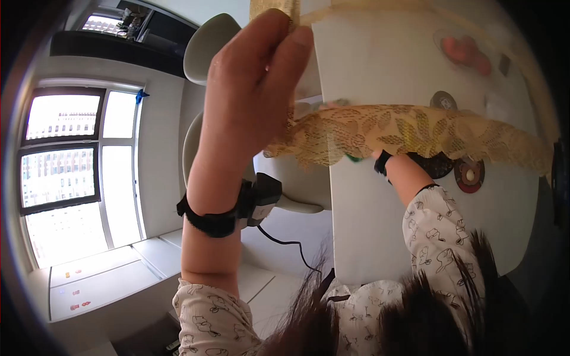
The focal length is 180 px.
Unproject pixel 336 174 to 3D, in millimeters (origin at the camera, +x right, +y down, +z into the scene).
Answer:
(123, -25, 455)

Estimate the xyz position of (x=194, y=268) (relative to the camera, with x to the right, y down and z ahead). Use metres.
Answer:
(-0.123, 0.112, 0.198)

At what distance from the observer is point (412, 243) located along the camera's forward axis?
0.205 meters

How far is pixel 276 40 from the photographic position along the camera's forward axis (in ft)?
0.270

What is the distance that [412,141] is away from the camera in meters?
0.106

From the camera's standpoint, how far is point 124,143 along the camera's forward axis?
1.383 m

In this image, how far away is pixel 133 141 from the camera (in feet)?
4.347

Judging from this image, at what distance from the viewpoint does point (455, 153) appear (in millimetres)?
94

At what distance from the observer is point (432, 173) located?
1.140 feet

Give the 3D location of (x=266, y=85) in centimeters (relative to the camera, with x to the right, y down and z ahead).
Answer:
(-1.2, -5.5, 9.1)

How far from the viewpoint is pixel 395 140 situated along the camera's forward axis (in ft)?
0.363

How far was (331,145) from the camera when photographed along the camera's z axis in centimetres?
12.1

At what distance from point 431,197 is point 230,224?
0.908 ft

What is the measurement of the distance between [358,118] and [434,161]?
398 mm
